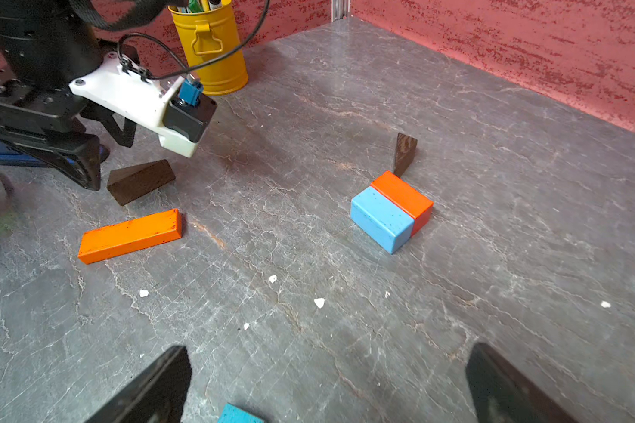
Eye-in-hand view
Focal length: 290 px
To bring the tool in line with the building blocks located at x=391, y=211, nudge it right.
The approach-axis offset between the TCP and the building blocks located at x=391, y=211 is 18.2 cm.
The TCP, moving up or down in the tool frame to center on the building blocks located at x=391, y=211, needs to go 4.5 cm down.
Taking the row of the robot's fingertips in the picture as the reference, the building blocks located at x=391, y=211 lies above it.
